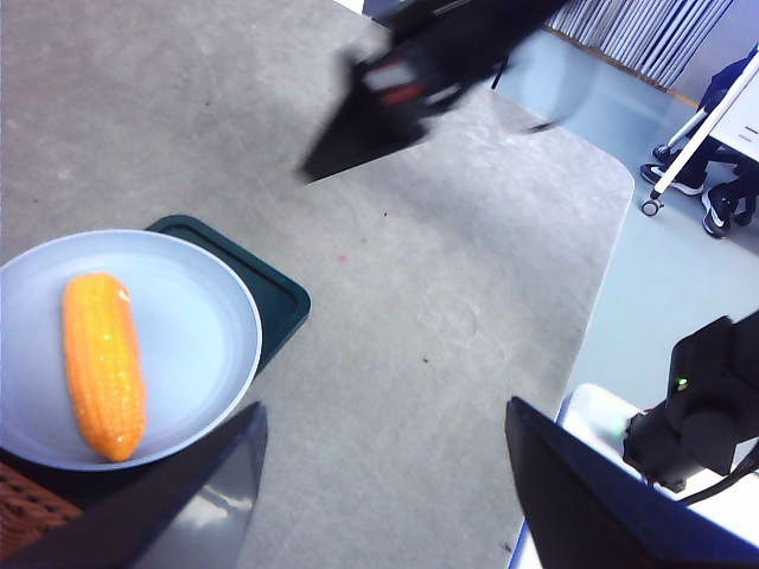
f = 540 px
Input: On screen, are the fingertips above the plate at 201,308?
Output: no
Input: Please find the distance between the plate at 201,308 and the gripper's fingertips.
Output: 372 mm
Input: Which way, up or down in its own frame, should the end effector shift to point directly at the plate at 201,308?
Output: down
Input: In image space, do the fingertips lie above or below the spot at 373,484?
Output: above
